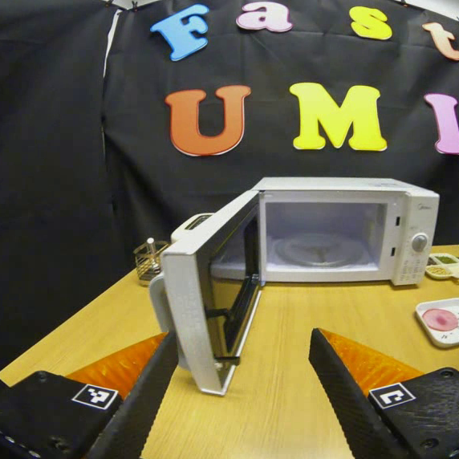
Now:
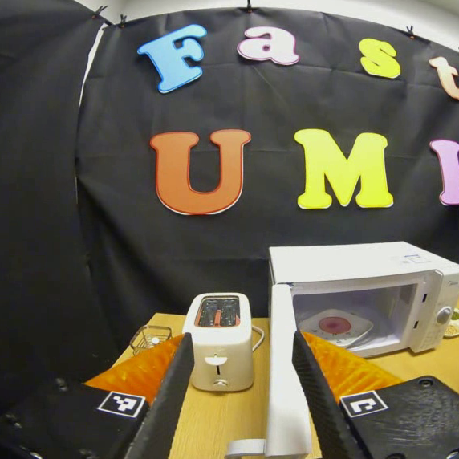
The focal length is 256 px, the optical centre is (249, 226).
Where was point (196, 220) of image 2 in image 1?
[203, 160]
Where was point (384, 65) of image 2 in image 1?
[375, 28]
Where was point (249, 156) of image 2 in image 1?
[250, 105]
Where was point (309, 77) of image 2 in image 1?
[302, 40]
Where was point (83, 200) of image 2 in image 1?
[109, 149]
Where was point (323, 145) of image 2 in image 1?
[317, 96]
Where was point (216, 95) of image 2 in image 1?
[220, 59]
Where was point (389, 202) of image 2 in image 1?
[383, 146]
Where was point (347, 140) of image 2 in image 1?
[339, 92]
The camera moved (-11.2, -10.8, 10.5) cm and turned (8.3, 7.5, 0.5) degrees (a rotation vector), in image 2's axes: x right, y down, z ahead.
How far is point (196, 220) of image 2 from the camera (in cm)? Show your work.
In image 1: (203, 160)
Lens distortion: too large to triangulate
Depth ≈ 74.0 cm
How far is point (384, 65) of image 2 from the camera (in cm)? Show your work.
In image 1: (375, 28)
Lens distortion: too large to triangulate
Depth ≈ 72.6 cm
